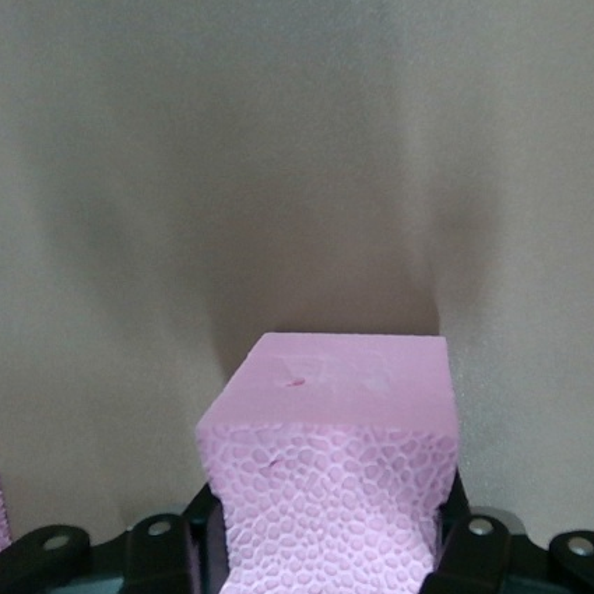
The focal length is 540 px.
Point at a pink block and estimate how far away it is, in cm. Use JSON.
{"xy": [330, 435], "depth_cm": 11.9}
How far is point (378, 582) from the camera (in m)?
0.13
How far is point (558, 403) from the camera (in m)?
0.19
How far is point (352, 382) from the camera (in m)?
0.14
